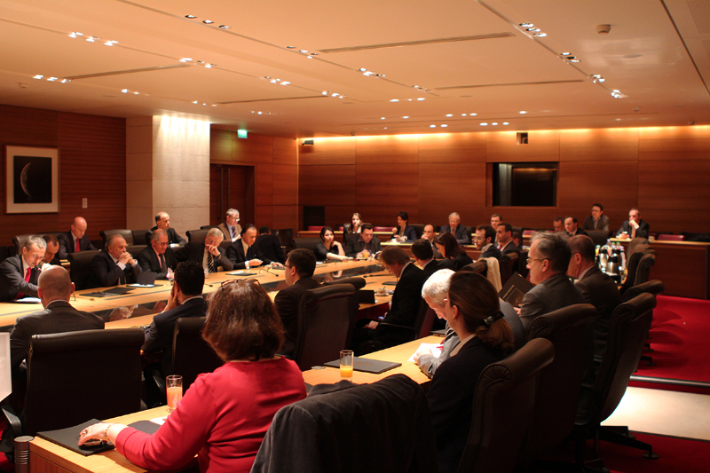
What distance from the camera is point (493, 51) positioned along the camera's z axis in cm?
593

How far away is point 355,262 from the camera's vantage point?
9.01m

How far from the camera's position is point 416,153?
1527cm

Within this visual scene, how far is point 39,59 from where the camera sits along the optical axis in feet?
21.5

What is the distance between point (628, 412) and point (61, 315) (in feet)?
13.8

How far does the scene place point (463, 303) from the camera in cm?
258

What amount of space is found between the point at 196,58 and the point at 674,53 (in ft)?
15.6

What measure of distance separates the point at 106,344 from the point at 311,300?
1409mm

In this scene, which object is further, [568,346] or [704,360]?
[704,360]

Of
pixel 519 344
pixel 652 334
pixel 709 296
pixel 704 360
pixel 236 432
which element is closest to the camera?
pixel 236 432

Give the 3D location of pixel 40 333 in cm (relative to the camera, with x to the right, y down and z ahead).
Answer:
(-179, 55, 349)

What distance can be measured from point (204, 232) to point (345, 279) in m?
3.46

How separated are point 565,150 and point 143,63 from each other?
9905mm

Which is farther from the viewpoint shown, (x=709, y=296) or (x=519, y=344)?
(x=709, y=296)

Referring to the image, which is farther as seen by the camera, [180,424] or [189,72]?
[189,72]

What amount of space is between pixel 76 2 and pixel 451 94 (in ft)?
17.5

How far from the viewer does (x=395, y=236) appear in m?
12.4

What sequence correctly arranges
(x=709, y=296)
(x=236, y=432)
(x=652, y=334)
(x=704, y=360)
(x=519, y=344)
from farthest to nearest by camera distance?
(x=709, y=296) → (x=652, y=334) → (x=704, y=360) → (x=519, y=344) → (x=236, y=432)

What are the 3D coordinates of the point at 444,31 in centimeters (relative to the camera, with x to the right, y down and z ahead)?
(76, -174, 521)

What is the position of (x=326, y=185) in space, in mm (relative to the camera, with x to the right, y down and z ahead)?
(-766, -1343, 16297)

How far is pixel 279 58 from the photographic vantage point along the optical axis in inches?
250

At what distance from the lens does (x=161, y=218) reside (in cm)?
952

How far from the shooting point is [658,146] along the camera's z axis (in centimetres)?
1284
